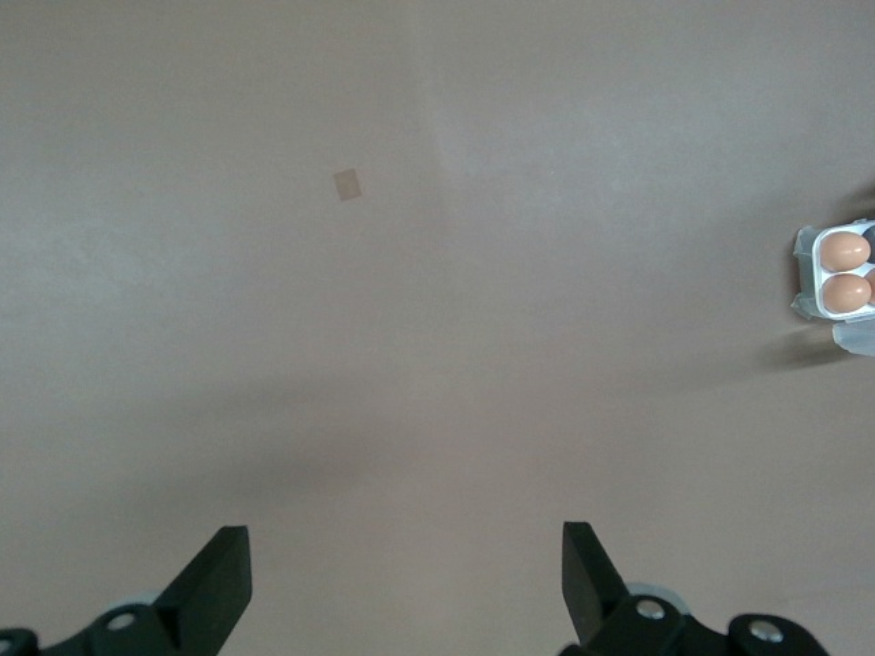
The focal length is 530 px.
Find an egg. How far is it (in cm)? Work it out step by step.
Location: (845, 249)
Edges: (843, 231), (848, 270)
Size in the image = √((848 − 843)² + (270 − 231)²) = 39 px
Actual size ≈ 4.1 cm
Distance = focal length × actual size ÷ size in the image = 530 × 4.1 ÷ 39 = 55.7 cm
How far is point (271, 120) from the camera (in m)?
0.547
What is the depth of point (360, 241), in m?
0.566
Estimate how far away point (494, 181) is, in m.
0.562
